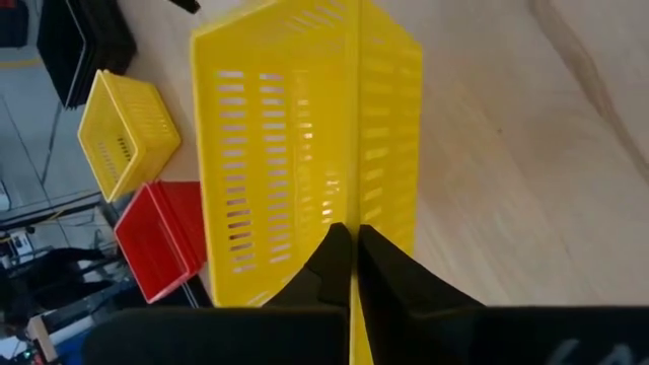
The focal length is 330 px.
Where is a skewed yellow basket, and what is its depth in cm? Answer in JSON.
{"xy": [307, 64], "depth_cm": 19.0}
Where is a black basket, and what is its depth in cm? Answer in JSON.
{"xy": [86, 42], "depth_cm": 38.3}
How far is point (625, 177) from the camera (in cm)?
17.1
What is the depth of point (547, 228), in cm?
19.8
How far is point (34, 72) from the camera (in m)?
3.14
